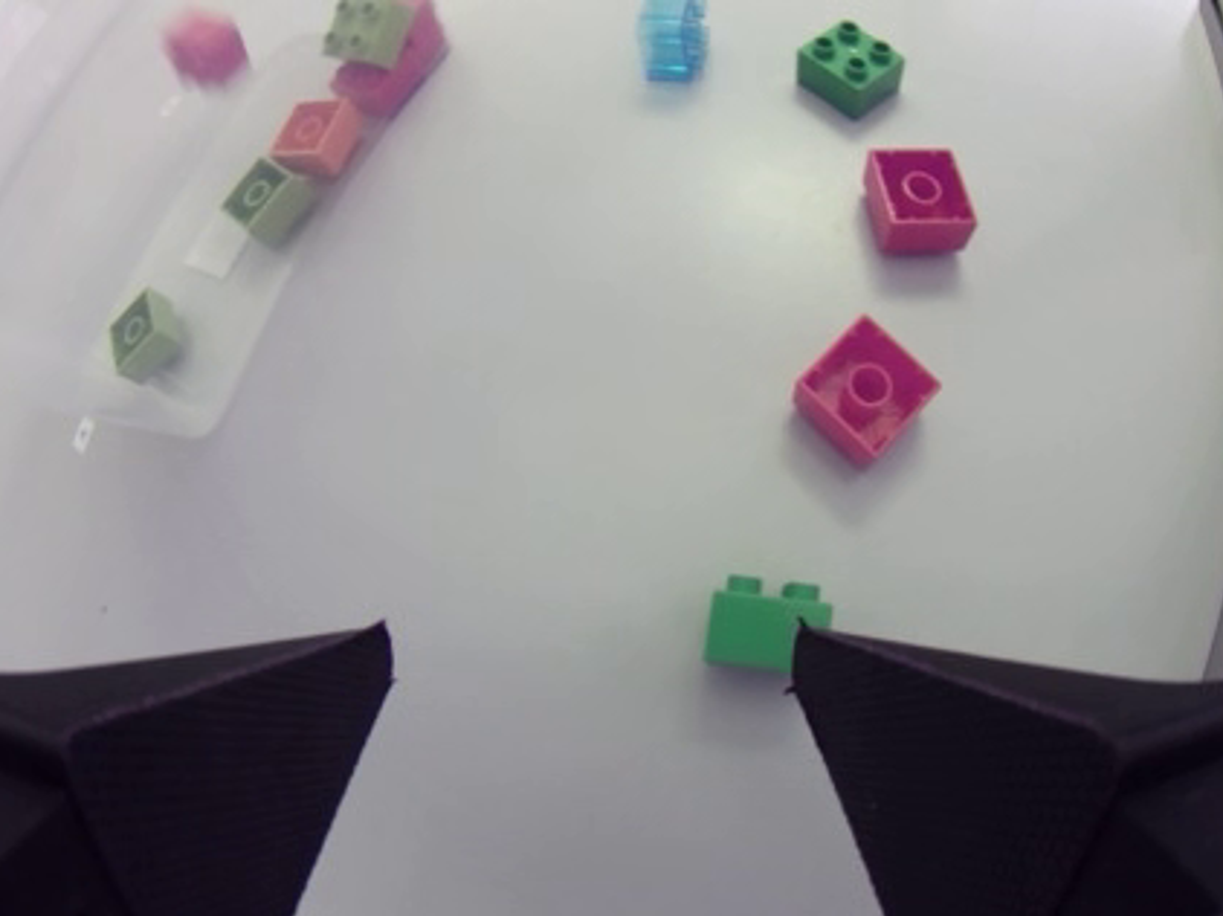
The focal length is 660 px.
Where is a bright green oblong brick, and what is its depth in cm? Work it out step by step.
Pixel: (769, 621)
Edges: (761, 672), (772, 594)
Apparent size = sqrt((772 - 761)^2 + (672 - 594)^2) = 79 px
Real size: about 2.0 cm
Depth = focal length * real size / apparent size = 660 * 2.0 / 79 = 16.7 cm
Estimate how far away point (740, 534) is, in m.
0.196
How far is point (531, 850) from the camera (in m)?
0.189
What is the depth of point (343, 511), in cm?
22.8
